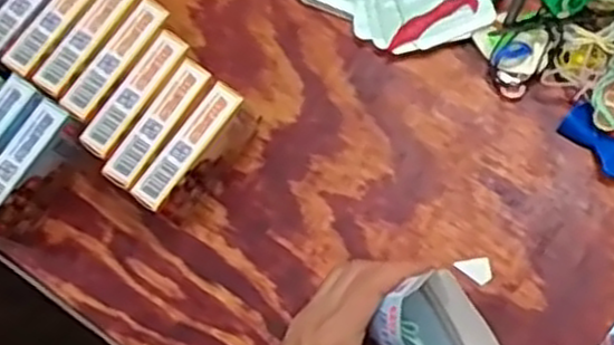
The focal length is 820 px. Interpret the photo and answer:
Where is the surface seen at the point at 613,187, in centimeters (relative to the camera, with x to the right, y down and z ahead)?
(21.6, 1.0, 56.3)

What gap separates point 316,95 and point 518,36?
0.504 feet

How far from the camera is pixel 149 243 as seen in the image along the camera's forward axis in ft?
1.963

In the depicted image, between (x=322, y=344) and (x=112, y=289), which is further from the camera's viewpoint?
(x=112, y=289)

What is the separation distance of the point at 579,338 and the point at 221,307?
0.245 meters

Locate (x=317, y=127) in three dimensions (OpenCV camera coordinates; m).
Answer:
(0.008, -0.033, 0.602)

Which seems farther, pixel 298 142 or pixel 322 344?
pixel 298 142

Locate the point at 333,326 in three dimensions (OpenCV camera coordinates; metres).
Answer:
(0.016, 0.089, 0.475)

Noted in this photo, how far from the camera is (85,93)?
558mm

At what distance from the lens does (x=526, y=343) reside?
1.798ft

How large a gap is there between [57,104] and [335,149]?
0.622 feet

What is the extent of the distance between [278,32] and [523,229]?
232 millimetres

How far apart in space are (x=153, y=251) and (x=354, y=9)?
0.750 ft

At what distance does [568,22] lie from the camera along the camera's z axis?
57.5 centimetres

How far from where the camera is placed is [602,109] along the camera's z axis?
22.02 inches

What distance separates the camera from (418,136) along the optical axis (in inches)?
23.20

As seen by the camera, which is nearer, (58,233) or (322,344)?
(322,344)

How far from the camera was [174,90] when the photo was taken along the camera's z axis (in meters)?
0.548

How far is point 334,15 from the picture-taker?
0.623m

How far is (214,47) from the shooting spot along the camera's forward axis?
2.065ft

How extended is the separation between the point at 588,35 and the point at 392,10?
143 mm
